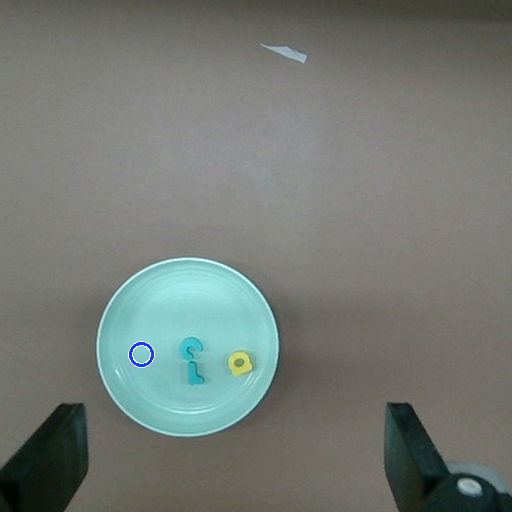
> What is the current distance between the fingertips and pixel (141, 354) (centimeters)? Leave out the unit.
43.8
